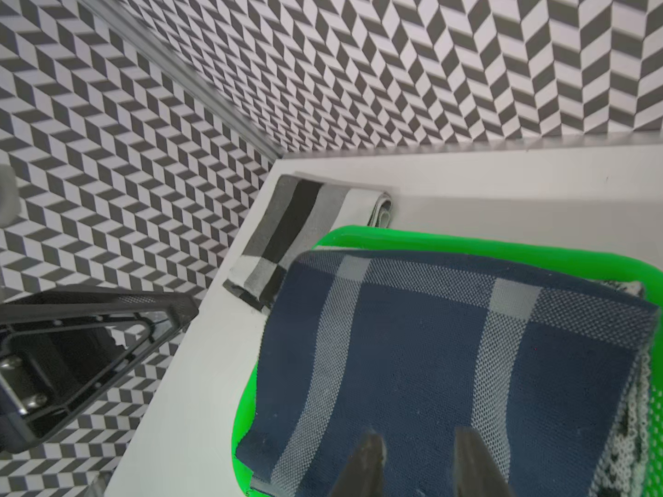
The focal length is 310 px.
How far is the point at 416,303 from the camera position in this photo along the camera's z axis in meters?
0.227

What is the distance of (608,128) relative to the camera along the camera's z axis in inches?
11.95

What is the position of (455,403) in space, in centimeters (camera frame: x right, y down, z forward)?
(8.3, 9.6, 19.1)

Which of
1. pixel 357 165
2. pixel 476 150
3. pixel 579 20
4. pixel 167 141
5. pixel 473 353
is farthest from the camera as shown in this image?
pixel 167 141

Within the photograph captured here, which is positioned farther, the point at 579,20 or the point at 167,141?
the point at 167,141

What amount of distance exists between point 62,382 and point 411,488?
8.49 inches

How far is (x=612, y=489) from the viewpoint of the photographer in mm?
134

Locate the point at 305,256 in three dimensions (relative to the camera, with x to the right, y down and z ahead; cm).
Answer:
(-2.2, 0.8, 31.4)

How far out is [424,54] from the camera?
0.356 metres

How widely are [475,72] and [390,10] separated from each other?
11.2 cm

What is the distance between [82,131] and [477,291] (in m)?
0.691

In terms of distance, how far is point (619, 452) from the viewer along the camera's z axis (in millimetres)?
135

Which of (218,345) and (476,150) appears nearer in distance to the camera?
(476,150)

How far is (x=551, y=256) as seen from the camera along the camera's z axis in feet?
0.721

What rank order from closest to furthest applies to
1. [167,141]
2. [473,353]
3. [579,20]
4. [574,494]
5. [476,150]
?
1. [574,494]
2. [473,353]
3. [579,20]
4. [476,150]
5. [167,141]

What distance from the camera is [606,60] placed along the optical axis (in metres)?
0.255

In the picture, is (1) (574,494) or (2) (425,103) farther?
(2) (425,103)

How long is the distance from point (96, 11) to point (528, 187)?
0.712m

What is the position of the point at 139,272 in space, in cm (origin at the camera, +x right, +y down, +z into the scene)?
(-37.6, 4.6, 69.7)

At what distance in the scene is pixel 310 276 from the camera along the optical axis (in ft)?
0.991

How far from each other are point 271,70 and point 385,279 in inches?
16.57

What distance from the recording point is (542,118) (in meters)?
0.339

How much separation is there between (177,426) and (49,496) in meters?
0.294
